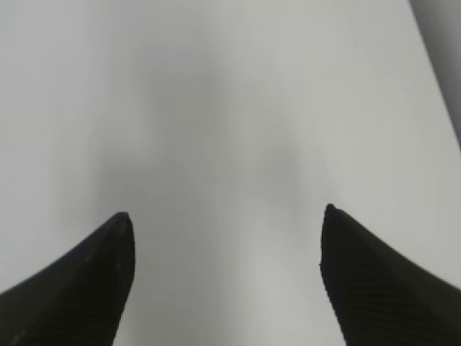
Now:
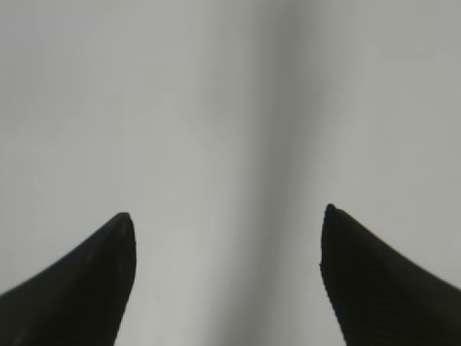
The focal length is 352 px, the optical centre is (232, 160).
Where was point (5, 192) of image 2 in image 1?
out of view
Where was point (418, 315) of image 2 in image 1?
on the gripper
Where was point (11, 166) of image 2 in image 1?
out of view
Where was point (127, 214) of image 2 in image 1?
on the gripper
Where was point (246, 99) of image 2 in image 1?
hidden
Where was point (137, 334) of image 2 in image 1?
out of view
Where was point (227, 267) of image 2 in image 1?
out of view
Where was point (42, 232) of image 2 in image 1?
out of view
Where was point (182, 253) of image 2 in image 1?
out of view
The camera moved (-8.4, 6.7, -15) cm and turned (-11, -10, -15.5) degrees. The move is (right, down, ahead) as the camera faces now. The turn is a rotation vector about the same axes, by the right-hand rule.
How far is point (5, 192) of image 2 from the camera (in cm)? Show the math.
Match in image 1: out of view, so can't triangulate
Depth: about 34.4 cm
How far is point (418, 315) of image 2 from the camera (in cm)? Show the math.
Match in image 1: it moves with the camera, so can't triangulate
Depth: about 6.5 cm
